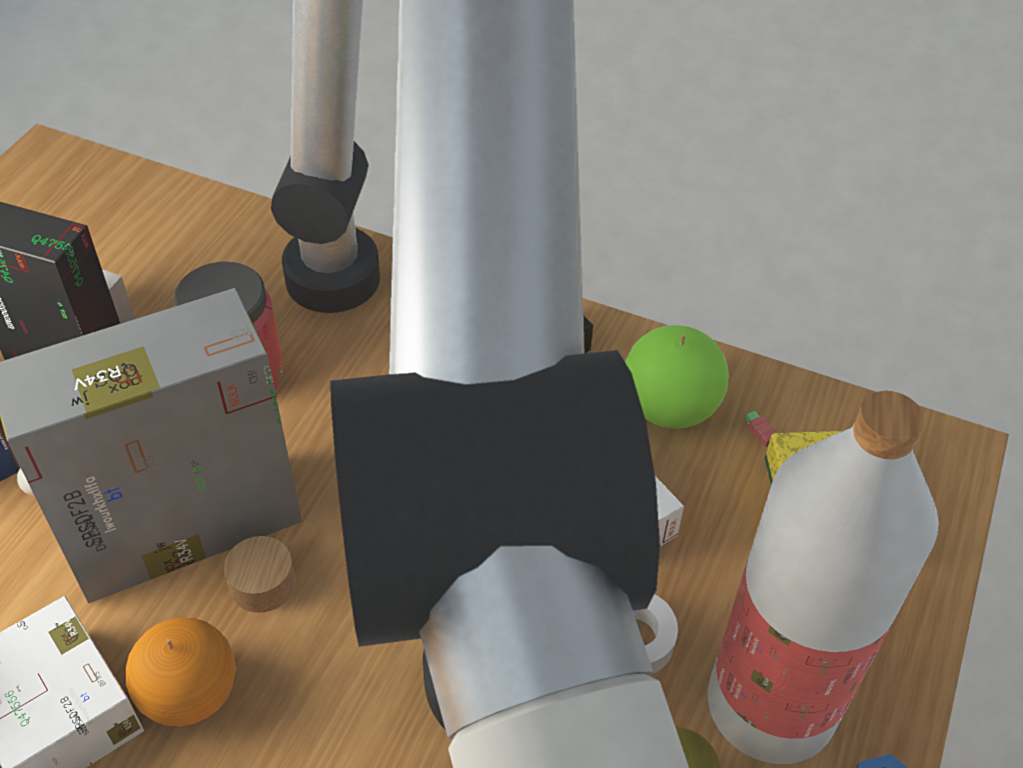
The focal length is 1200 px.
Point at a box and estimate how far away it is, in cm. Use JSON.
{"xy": [152, 442], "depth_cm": 76.2}
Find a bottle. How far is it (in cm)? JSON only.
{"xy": [823, 583], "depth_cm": 61.9}
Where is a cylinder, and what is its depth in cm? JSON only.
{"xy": [260, 574], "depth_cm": 83.8}
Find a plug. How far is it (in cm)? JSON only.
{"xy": [759, 428], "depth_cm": 95.2}
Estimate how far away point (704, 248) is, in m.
2.254
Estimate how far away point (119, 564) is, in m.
0.835
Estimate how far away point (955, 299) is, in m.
2.179
